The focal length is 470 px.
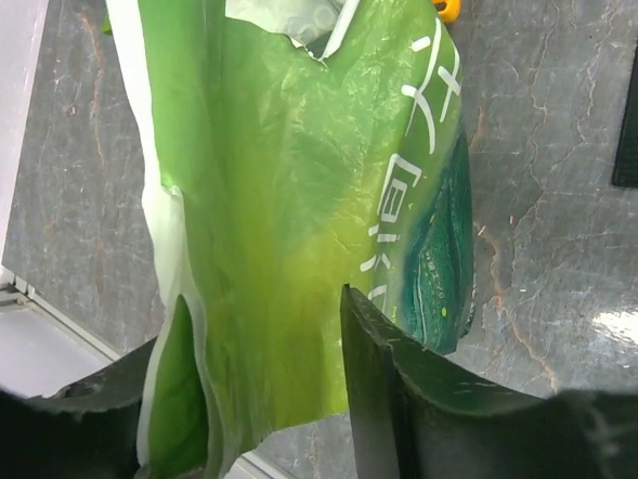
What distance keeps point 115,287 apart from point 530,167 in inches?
17.13

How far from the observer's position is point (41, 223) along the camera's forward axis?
57.0 centimetres

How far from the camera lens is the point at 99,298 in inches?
20.98

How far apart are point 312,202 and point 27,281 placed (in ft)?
1.928

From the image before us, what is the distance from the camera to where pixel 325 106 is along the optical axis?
0.489 feet

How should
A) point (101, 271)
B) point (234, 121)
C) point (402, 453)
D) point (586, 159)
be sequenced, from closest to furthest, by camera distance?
point (402, 453) < point (234, 121) < point (586, 159) < point (101, 271)

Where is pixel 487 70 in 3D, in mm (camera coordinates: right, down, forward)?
(121, -121, 343)

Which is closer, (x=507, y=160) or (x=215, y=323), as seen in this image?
(x=215, y=323)

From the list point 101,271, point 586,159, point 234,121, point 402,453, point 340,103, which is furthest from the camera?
point 101,271

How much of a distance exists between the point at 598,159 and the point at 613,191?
0.023 meters

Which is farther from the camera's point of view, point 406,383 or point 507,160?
point 507,160

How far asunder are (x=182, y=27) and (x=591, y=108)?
0.308 meters

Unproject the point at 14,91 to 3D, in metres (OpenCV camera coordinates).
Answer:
(-0.377, -0.184, 0.554)

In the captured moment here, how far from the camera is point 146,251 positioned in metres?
0.497

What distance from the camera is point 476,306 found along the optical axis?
356 millimetres

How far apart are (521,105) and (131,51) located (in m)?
0.310

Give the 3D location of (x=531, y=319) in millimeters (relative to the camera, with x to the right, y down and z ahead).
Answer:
(151, 57, 341)

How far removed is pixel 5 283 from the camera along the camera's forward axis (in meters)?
0.635

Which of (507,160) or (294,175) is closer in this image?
(294,175)

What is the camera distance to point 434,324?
247 millimetres

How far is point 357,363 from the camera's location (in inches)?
4.89

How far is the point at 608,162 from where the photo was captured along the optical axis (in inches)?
12.43

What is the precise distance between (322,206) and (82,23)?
51.3cm
